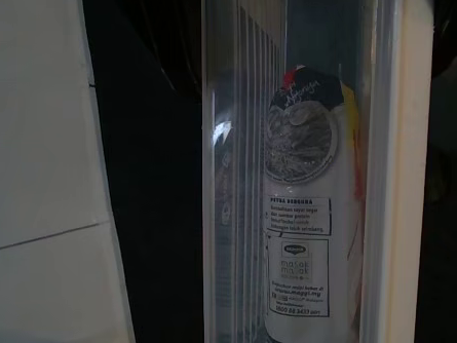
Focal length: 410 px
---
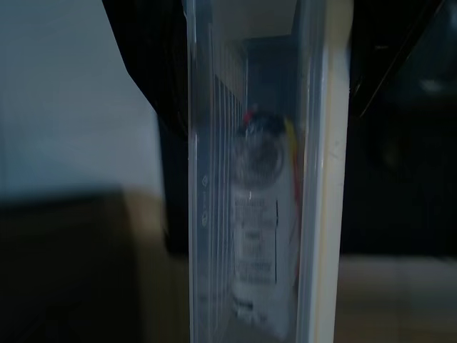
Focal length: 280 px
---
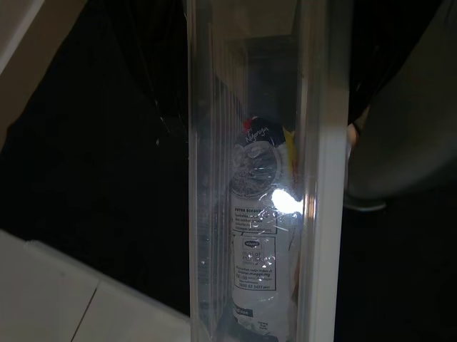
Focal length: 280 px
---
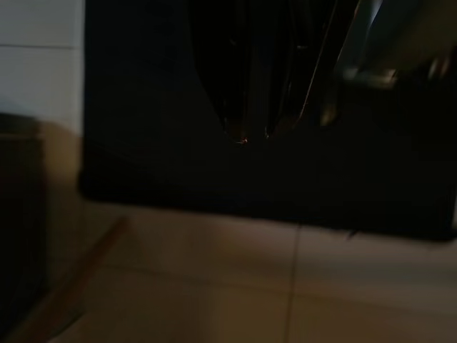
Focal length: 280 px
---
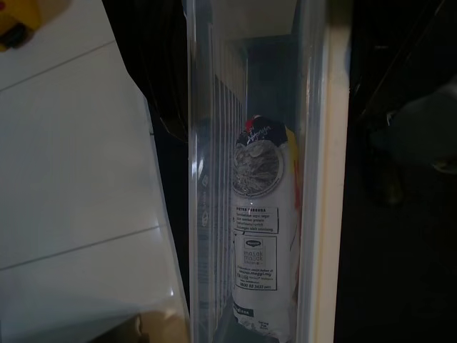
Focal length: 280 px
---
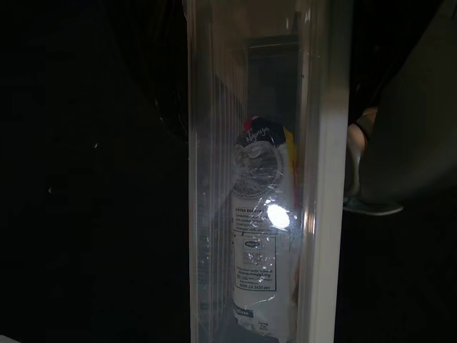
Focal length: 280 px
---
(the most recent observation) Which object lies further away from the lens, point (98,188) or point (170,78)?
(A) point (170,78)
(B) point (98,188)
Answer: B
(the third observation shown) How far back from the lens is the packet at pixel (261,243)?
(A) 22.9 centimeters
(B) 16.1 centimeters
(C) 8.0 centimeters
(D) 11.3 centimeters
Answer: D
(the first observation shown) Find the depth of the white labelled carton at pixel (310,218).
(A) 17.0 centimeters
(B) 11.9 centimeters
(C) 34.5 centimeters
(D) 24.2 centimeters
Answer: B
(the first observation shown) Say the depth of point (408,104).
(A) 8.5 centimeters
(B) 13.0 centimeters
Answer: A
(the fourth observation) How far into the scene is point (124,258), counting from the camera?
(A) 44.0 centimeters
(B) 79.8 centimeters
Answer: B
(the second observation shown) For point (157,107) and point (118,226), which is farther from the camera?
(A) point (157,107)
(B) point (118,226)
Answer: B
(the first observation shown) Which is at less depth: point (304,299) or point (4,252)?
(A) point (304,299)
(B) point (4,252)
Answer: A
